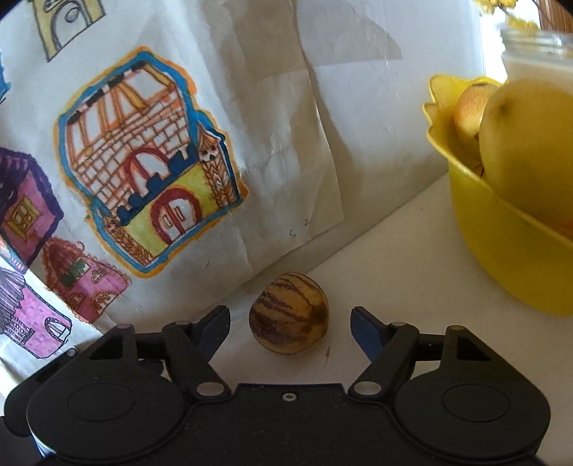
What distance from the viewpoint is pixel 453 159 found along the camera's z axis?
9.1 centimetres

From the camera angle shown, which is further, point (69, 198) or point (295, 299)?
point (295, 299)

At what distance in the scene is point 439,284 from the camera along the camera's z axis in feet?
0.535

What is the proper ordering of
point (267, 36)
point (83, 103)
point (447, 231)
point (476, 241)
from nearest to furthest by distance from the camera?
1. point (83, 103)
2. point (267, 36)
3. point (476, 241)
4. point (447, 231)

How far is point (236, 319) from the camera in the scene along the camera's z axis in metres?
0.195

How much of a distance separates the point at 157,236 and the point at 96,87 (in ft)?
0.274

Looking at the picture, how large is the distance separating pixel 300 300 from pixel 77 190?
0.132 m

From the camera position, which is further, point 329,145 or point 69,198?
point 329,145

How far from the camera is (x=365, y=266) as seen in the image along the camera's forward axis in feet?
0.634

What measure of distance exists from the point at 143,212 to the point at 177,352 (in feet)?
0.268

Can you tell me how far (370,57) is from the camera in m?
0.131

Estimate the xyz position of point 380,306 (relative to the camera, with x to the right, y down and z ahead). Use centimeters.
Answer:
(6.1, 3.9, 17.0)

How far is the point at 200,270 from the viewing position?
156 mm

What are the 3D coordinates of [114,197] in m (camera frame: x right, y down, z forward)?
(-0.085, -0.025, 0.108)

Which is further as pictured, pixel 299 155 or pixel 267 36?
pixel 299 155

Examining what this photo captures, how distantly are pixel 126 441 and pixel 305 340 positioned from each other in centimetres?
12.0

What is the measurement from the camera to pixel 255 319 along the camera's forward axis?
15.0 cm

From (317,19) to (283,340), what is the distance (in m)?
0.181

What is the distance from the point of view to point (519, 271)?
10.4cm

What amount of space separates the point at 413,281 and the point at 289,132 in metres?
0.127

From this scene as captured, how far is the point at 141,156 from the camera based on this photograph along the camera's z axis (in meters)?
0.106

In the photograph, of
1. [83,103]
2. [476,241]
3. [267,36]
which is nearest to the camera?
[83,103]

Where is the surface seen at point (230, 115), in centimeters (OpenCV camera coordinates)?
(-2.8, -6.3, 11.5)
